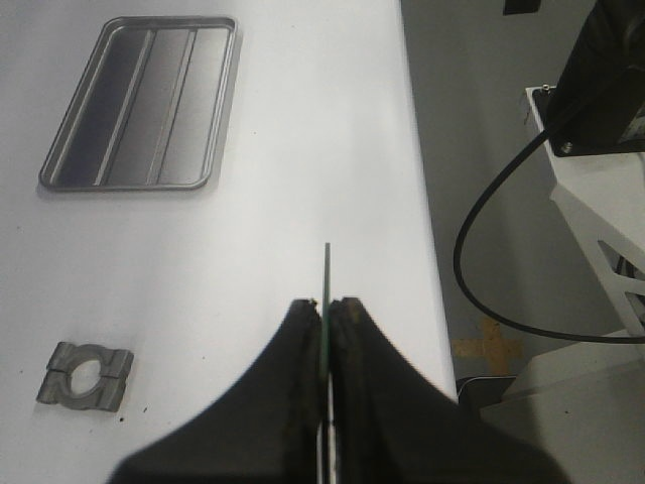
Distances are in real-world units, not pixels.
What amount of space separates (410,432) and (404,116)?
1.383 ft

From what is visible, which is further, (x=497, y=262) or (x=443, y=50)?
(x=443, y=50)

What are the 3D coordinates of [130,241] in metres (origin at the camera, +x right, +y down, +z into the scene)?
(-0.154, 0.017, 0.396)

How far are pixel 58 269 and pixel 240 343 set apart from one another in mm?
158

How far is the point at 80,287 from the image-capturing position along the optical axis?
0.373 m

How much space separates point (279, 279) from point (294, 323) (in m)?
0.261

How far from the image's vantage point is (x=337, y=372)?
10.2 cm

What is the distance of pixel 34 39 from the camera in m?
0.549

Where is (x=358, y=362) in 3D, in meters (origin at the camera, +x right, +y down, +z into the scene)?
(0.006, 0.026, 0.089)

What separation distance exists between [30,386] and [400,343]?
9.83 inches

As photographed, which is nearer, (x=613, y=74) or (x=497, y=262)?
(x=613, y=74)

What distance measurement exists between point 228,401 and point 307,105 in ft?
1.392

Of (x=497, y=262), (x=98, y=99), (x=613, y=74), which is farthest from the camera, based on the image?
(x=497, y=262)

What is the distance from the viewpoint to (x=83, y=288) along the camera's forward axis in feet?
1.223

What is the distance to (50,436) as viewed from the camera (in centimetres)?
31.4

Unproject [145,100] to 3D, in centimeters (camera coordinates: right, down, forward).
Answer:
(-17.3, -11.6, 48.5)

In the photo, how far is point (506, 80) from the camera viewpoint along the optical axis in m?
1.573

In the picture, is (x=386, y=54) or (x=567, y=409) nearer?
(x=386, y=54)

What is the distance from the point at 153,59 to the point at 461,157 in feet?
3.442

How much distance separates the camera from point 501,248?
1247 millimetres

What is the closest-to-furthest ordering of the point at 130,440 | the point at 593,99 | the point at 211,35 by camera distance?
the point at 130,440, the point at 593,99, the point at 211,35

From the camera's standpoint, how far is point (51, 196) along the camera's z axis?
42.4 cm

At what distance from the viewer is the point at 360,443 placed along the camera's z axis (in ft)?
0.252
